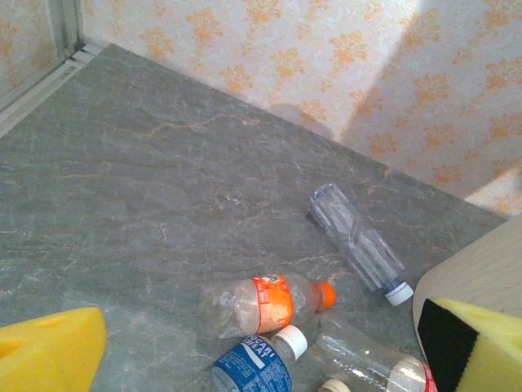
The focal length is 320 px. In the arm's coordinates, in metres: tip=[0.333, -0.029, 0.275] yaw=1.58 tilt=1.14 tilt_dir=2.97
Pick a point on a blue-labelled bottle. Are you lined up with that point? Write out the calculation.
Blue-labelled bottle: pixel (253, 366)
Where the gripper would land if it went straight down: below the picture
Error right in the picture ~ 0.069 m
Error up in the picture ~ 0.022 m
Picture right, in the arm's axes = (cos(yaw), sin(yaw)) = (cos(1.58), sin(1.58)) = (-0.009, 1.000)
Picture up, in the arm's axes = (-sin(yaw), cos(yaw)) = (-1.000, -0.009)
Move = error right * picture right + error up * picture up = 0.069 * (-0.009, 1.000) + 0.022 * (-1.000, -0.009) = (-0.023, 0.069) m
Target = tip + move = (0.333, -0.029) + (-0.023, 0.069) = (0.310, 0.040) m
Length of the move = sqrt((-0.023)**2 + 0.069**2) = 0.073 m
Lined up (within 0.02 m)? 0.073 >= 0.02, so no
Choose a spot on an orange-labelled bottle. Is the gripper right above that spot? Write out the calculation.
Orange-labelled bottle: pixel (265, 304)
Where the gripper would land if it went straight down: below the picture
Error right in the picture ~ 0.083 m
Error up in the picture ~ 0.079 m
Picture right, in the arm's axes = (cos(yaw), sin(yaw)) = (cos(1.58), sin(1.58)) = (-0.009, 1.000)
Picture up, in the arm's axes = (-sin(yaw), cos(yaw)) = (-1.000, -0.009)
Move = error right * picture right + error up * picture up = 0.083 * (-0.009, 1.000) + 0.079 * (-1.000, -0.009) = (-0.080, 0.082) m
Target = tip + move = (0.333, -0.029) + (-0.080, 0.082) = (0.253, 0.053) m
Length of the move = sqrt((-0.080)**2 + 0.082**2) = 0.115 m
Lined up (within 0.02 m)? 0.115 >= 0.02, so no
